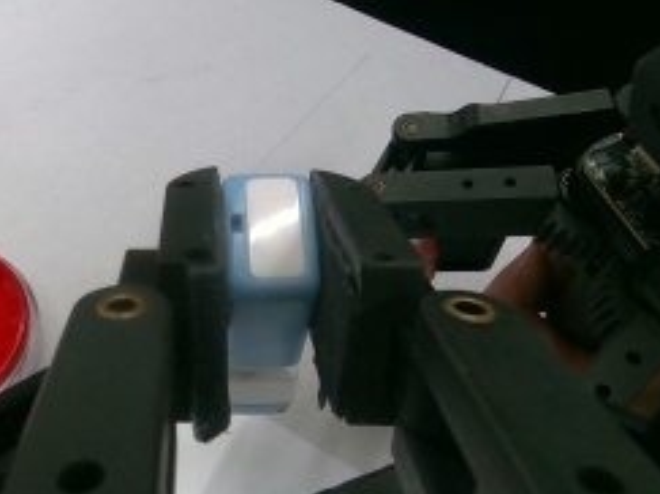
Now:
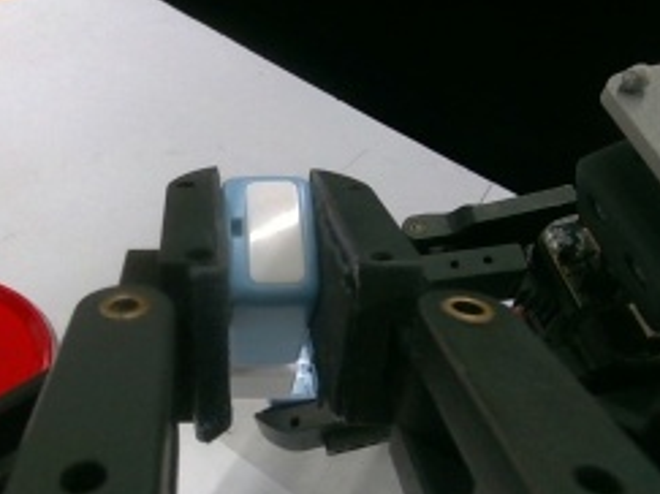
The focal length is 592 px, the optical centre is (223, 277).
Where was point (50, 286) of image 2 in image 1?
[26, 241]
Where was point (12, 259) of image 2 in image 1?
out of view
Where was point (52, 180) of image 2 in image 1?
[23, 124]
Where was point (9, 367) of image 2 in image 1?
out of view
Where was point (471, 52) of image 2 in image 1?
out of view
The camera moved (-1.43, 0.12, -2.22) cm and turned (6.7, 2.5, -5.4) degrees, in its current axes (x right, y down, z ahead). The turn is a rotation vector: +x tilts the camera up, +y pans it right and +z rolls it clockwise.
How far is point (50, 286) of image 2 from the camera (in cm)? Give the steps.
In image 1: (26, 241)
Lens distortion: small
Corrected for the turn = (26, 241) rotated by (-6.7, -2.5, 5.4) degrees = (-2, 290)
Shift in x = -2 - 50 = -52 px
Pixels from centre = -2 - 223 = -225 px
Depth = (focal length * move right - pixels from centre * move ahead) / shift = (592 * (-1.43) - (-225) * (-2.22)) / (-52) = (-846.56 - 499.5) / (-52) = -1346.06 / (-52) = 25.9 cm
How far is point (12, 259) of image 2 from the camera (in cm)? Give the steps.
In image 1: out of view, so can't triangulate
Estimated depth ≈ 26.9 cm
